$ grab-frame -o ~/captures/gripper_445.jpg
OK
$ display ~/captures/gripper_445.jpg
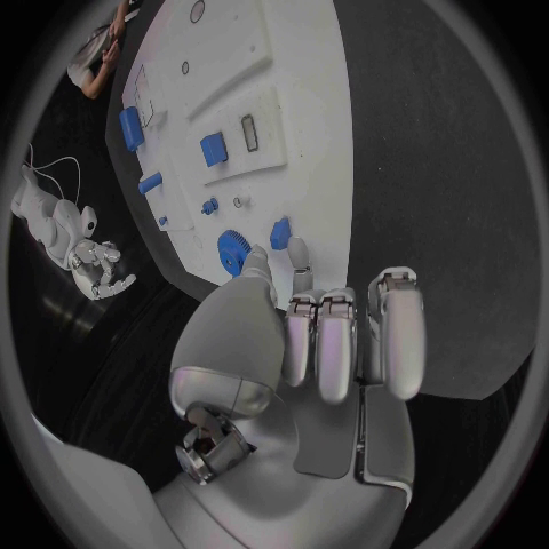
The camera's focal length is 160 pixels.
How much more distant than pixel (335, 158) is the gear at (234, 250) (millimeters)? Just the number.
97
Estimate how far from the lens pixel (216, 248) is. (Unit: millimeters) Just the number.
239
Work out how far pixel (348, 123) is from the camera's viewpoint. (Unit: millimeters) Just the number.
76
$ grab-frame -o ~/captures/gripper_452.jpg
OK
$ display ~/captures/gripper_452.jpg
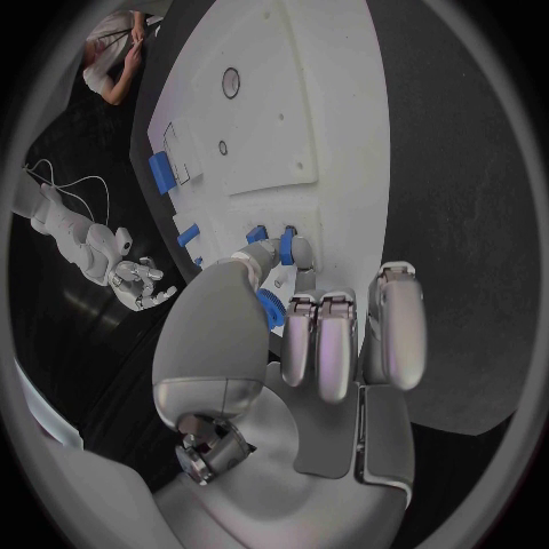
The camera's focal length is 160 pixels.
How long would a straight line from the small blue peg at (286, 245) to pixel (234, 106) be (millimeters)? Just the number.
105
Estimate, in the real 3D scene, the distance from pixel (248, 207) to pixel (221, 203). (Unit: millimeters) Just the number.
57
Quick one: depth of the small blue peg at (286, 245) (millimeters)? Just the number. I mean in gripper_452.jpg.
128
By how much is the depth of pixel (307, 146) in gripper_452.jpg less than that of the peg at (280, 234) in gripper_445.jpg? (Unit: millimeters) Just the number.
46
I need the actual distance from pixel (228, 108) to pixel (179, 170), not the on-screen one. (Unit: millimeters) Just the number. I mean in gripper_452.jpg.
114
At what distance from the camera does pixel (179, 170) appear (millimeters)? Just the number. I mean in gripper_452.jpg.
170
